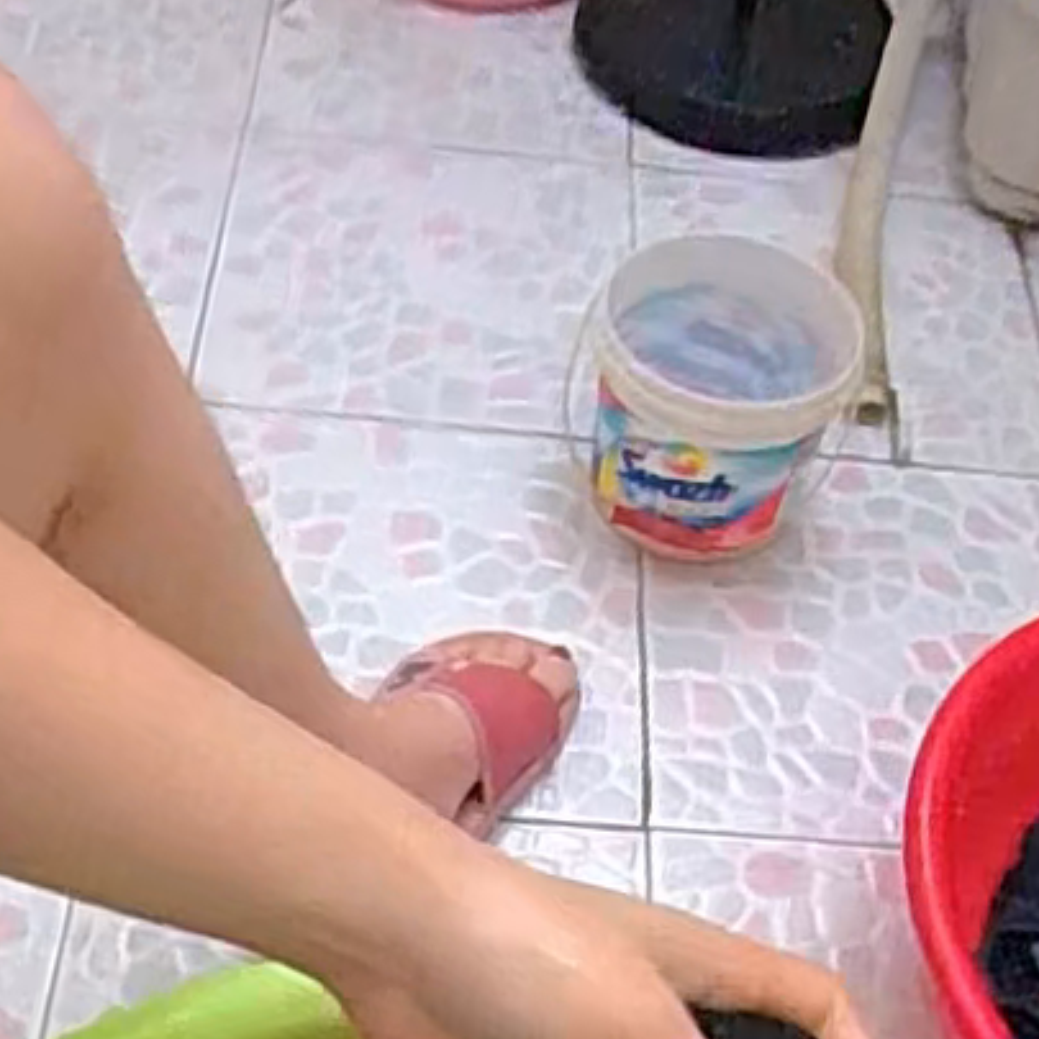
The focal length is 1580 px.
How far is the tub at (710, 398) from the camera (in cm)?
96.2
